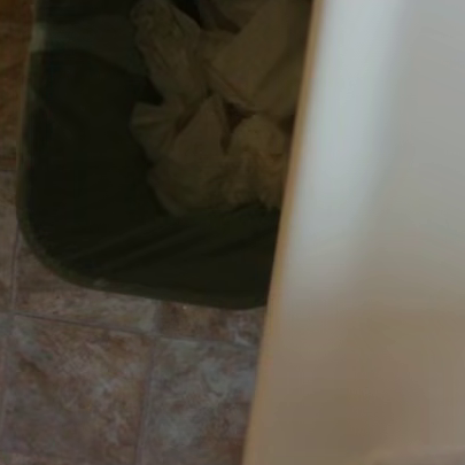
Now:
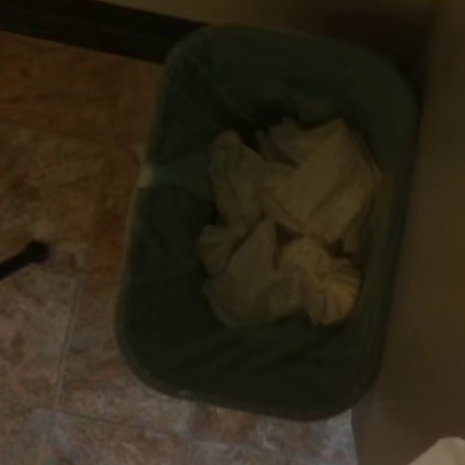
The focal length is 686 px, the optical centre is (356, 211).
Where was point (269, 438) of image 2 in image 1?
[241, 333]
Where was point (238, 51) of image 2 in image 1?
out of view
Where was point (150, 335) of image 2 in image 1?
[68, 222]
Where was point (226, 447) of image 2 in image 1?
[197, 344]
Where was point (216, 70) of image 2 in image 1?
out of view
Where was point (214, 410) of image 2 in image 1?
[180, 307]
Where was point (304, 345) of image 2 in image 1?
[255, 232]
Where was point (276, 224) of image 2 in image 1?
[225, 102]
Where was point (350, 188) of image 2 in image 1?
[301, 56]
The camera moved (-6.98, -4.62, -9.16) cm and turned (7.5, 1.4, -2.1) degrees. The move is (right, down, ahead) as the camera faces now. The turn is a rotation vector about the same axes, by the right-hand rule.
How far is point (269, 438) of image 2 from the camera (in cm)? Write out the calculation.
Match in image 1: (241, 333)
Lens distortion: small
Without the rotation = (241, 333) rotated by (-7.5, -1.4, 2.1) degrees = (213, 424)
Shift in x = 213 - 269 = -56 px
Pixels from centre = 213 - 356 = -143 px
Depth = (focal length * move right - pixels from centre * move ahead) / shift = (686 * (-6.98) - (-143) * (-9.16)) / (-56) = (-4788.28 - 1309.88) / (-56) = -6098.16 / (-56) = 108.9 cm
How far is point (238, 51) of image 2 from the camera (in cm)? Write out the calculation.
Match in image 1: out of view, so can't triangulate
Depth ≈ 71.5 cm
